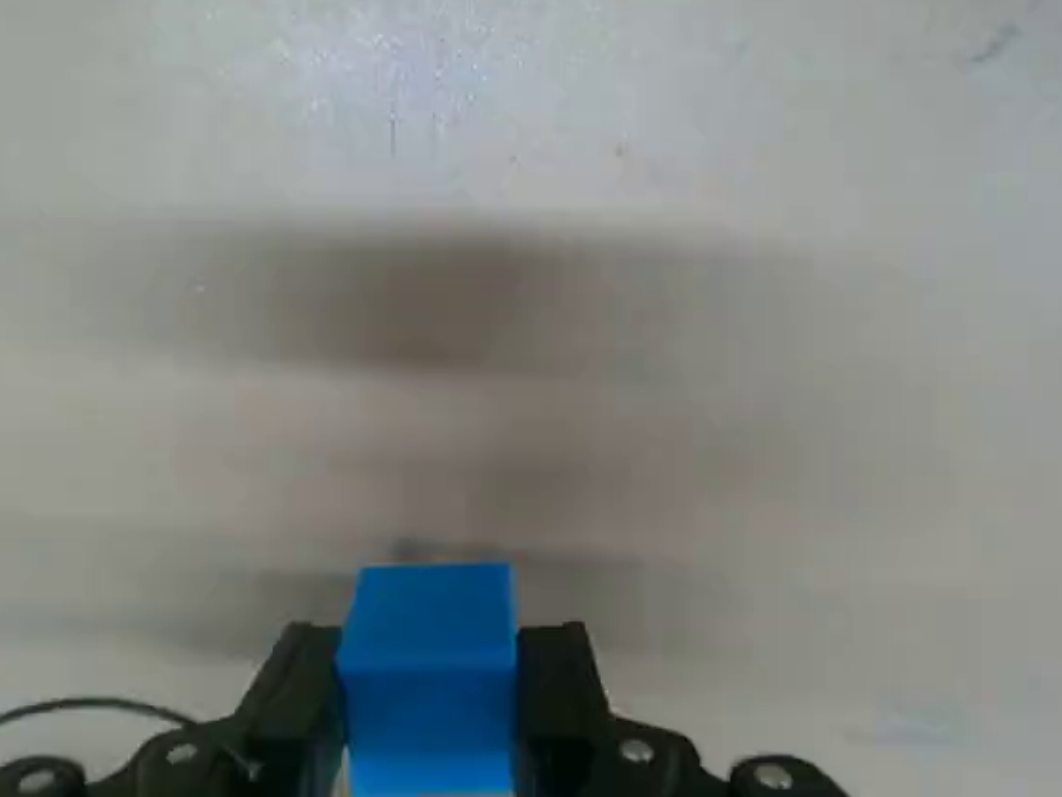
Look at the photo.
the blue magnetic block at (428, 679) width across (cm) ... 3
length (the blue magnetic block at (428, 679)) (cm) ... 4
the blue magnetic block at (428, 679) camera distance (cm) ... 12
